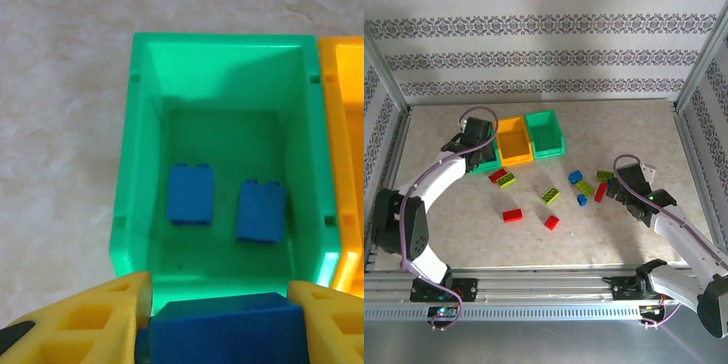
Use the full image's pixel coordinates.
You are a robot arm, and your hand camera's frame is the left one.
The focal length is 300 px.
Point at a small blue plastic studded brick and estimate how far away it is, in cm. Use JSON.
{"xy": [225, 335], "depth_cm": 7.1}
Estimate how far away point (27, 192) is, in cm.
24.2
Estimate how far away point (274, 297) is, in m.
0.089
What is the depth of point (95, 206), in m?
0.239
